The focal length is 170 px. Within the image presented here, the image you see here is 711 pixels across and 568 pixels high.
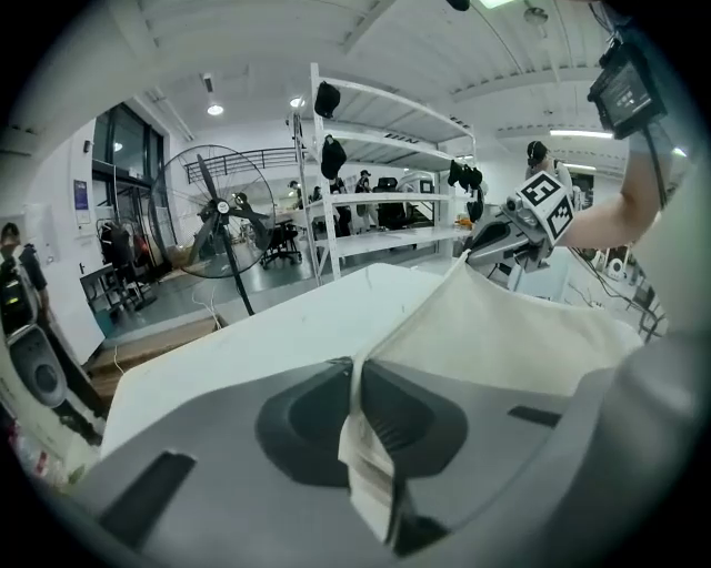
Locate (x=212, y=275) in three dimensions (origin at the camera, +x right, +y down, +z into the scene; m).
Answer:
(-0.792, -0.027, 0.770)

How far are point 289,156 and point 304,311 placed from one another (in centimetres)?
743.3

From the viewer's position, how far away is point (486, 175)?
396.3cm

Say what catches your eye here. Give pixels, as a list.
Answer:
- towel (500, 334)

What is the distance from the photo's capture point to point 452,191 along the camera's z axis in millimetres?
2022

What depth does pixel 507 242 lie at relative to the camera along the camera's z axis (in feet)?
0.67

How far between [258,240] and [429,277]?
1062mm

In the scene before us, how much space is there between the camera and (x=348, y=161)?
148.8 centimetres

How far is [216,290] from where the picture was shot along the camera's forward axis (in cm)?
169.9

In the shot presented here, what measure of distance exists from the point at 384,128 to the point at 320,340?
2.24 m

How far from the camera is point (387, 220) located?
2.52 metres

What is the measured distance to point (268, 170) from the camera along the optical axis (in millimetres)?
5244

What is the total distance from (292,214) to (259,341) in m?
2.21

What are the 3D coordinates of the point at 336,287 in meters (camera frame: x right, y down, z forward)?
(-0.046, 0.018, 0.397)

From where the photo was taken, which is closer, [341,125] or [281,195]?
[341,125]

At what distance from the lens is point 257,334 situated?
252 mm

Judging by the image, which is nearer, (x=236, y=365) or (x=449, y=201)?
(x=236, y=365)

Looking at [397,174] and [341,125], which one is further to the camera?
[397,174]
